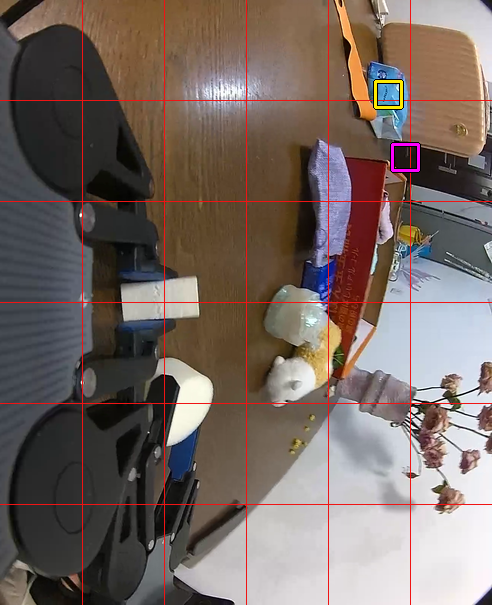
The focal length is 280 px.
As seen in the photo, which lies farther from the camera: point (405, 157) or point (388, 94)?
point (405, 157)
